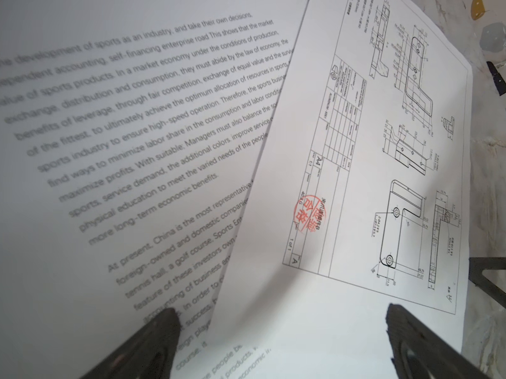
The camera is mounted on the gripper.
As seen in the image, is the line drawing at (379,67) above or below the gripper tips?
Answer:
Above.
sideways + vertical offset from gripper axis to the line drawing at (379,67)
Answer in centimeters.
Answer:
8.3 cm to the right / 9.9 cm up.
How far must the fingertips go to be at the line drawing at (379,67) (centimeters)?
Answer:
About 18.8 cm.
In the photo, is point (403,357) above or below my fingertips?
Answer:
Below.
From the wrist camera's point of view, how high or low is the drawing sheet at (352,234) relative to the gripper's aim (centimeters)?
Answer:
0.3 cm up.
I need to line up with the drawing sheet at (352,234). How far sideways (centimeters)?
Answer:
5.0 cm to the right.
